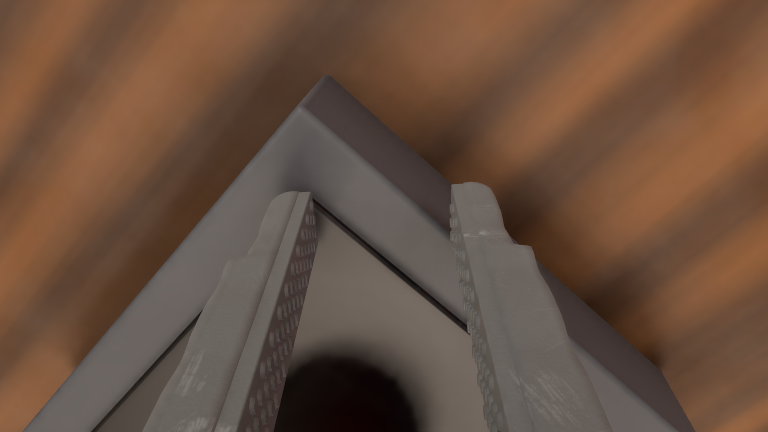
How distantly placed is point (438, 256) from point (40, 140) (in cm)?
15.7

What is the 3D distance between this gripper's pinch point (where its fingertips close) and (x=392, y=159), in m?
0.02

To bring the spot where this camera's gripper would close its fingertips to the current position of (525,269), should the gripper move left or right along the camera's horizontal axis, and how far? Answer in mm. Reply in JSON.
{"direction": "right", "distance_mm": 29}

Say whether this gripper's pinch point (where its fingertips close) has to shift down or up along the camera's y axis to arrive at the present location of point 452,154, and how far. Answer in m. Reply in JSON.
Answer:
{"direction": "up", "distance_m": 0.022}

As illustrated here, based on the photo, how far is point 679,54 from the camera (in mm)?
196

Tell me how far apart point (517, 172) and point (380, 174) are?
69 millimetres

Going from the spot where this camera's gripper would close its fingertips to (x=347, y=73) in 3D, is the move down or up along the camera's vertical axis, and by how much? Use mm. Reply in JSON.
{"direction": "up", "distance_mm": 49}

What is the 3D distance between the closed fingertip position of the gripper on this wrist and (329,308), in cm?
3.5

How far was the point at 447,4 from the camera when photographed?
19.4 cm

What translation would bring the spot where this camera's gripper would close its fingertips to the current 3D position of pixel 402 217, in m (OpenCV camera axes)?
(0.006, 0.001, 0.002)

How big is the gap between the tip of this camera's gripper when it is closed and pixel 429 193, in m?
0.03

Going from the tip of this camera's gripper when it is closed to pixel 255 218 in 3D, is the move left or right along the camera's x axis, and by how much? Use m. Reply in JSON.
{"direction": "left", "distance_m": 0.037}

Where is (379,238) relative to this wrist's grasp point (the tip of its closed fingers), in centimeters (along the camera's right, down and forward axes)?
(-0.1, 0.7, 0.6)

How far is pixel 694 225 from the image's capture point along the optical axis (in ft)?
0.72

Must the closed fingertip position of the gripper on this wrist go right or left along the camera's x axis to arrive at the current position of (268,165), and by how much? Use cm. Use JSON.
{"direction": "left", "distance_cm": 3.2}

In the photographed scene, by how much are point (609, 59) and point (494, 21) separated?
0.133 ft

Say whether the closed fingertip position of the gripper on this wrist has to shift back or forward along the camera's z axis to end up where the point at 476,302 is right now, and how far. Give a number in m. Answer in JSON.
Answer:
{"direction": "back", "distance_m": 0.054}

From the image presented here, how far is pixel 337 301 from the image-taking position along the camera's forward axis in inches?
7.07

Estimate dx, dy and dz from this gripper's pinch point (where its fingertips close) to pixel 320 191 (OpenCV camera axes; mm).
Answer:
(-18, -6, 1)

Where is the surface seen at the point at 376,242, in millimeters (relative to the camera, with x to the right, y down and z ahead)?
(-2, 8, 174)
